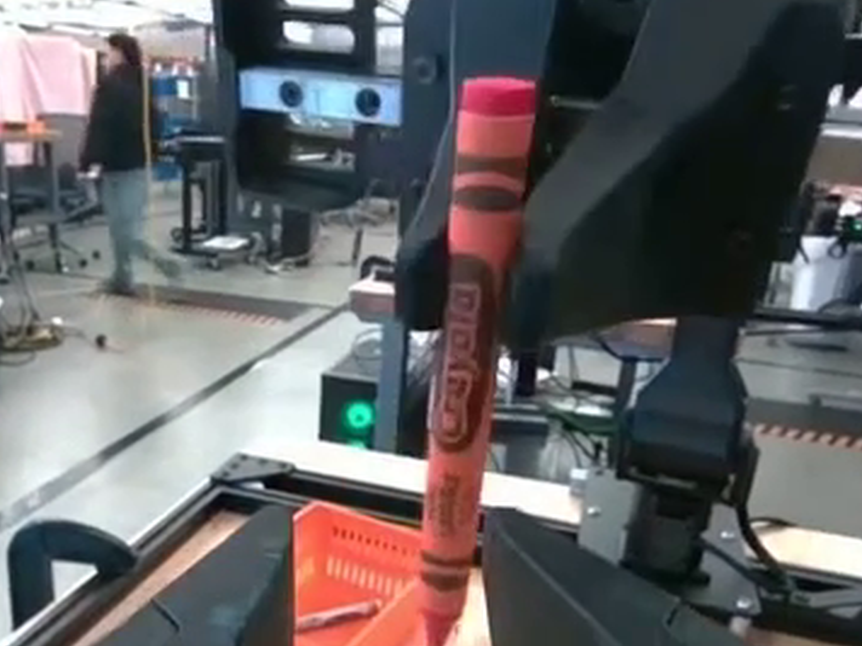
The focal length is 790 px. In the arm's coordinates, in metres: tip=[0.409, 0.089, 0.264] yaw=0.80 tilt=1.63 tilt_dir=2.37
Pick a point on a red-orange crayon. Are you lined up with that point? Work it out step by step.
Red-orange crayon: pixel (456, 332)
Spot straight below the gripper: (399, 547)
Gap right in the image: about 0.005 m
Gap up in the image: about 0.001 m
Image right, in the arm's axes = (cos(yaw), sin(yaw)) = (cos(0.80), sin(0.80)) = (0.697, 0.717)
Image up, in the arm's axes = (-sin(yaw), cos(yaw)) = (-0.717, 0.697)
Move = gap right * image right + gap up * image up = 0.005 * (0.697, 0.717) + 0.001 * (-0.717, 0.697) = (0.003, 0.004) m
New position = tip + move = (0.409, 0.089) + (0.003, 0.004) = (0.412, 0.093) m
Distance to move = sqrt(0.003^2 + 0.004^2) = 0.005 m
Lined up (within 0.02 m)? 0.005 < 0.02, so yes
